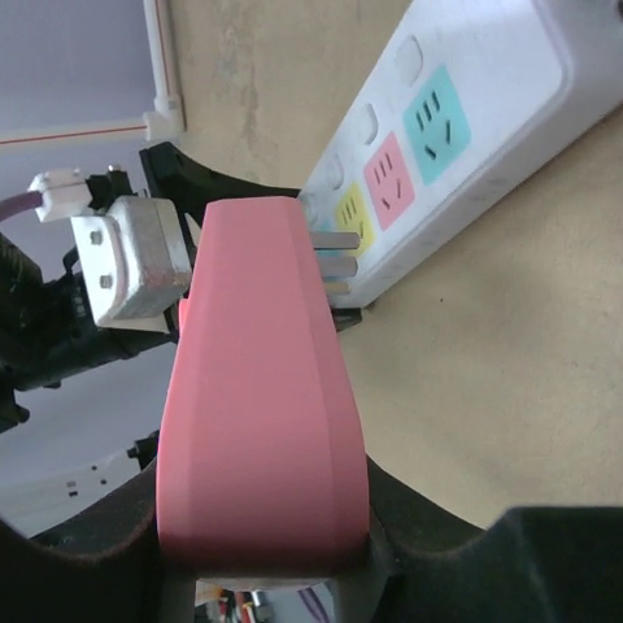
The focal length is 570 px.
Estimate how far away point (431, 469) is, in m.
0.095
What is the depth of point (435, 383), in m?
0.312
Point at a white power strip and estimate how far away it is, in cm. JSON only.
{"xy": [502, 74], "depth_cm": 18.1}
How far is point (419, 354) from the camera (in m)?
0.320
